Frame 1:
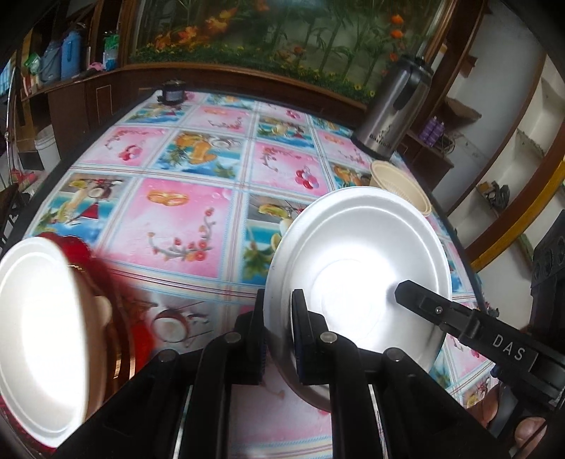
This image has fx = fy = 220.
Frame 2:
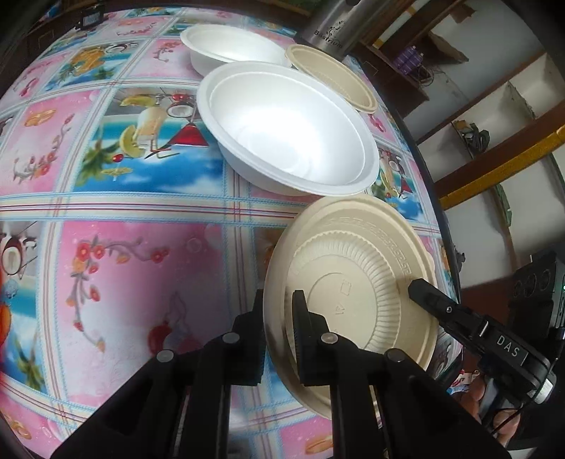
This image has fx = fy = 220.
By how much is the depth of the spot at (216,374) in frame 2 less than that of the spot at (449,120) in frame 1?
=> 38.3 inches
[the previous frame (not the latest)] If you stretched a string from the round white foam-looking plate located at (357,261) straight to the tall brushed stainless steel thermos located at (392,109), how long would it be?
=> 18.2 inches
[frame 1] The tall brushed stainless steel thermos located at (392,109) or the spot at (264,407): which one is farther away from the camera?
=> the tall brushed stainless steel thermos located at (392,109)
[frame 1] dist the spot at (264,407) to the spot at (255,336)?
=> 4.4 inches
